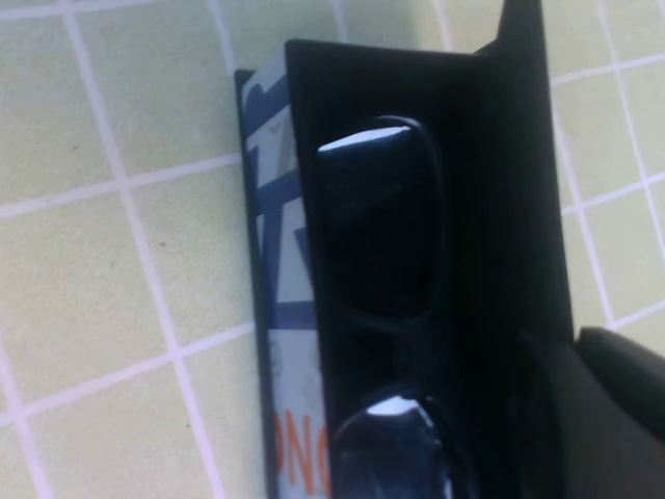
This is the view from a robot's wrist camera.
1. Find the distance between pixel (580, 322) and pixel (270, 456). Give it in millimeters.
about 126mm
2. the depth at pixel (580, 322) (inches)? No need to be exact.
about 9in
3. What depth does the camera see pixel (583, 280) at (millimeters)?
about 234mm
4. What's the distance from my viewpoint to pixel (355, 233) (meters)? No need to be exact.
about 0.19m
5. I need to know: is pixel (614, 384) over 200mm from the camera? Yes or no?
no
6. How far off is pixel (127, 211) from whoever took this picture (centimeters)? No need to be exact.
about 17cm
